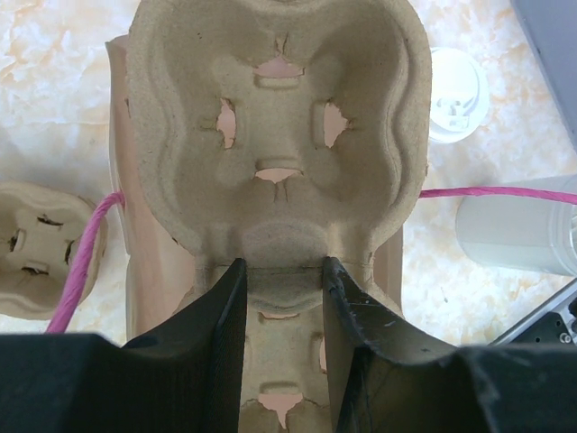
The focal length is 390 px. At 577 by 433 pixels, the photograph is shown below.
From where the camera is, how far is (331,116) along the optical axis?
6.39 inches

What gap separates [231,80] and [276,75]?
1.9cm

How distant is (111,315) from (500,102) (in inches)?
21.22

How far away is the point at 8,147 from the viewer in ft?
1.204

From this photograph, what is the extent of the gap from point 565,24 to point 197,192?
620 millimetres

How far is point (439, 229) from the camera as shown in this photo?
0.489m

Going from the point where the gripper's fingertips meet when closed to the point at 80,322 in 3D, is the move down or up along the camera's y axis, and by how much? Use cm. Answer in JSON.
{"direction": "down", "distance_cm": 8.5}

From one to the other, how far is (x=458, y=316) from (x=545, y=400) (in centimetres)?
51.5

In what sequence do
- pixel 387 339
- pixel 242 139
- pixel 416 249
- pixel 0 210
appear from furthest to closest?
pixel 416 249, pixel 0 210, pixel 242 139, pixel 387 339

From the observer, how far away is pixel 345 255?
0.149m

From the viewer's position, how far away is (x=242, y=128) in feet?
0.526

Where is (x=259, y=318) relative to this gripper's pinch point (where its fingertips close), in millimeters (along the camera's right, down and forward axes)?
(-12, 23, 13)

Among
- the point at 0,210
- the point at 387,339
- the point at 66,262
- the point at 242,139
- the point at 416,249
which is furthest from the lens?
the point at 416,249

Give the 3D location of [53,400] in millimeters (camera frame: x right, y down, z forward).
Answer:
(-19, 15, 30)

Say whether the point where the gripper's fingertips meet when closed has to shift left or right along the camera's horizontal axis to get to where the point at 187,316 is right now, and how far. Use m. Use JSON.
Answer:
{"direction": "left", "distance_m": 0.023}

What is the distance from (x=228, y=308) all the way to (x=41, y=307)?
11.36 inches

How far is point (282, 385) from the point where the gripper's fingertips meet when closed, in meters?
0.057

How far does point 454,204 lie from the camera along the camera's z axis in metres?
0.495

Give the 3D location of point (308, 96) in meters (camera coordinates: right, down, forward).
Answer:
(0.008, -0.050, 0.161)

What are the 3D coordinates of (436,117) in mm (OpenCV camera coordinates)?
(134, -89, 350)

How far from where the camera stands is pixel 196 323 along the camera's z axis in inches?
3.33

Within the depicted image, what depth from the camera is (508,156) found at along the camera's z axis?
51.7cm

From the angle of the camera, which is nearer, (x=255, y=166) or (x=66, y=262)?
(x=255, y=166)

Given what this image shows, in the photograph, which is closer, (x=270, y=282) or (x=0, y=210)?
(x=270, y=282)

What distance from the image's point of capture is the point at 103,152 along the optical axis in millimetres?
389

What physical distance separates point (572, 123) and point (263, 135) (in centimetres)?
57.2

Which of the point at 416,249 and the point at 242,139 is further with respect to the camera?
the point at 416,249
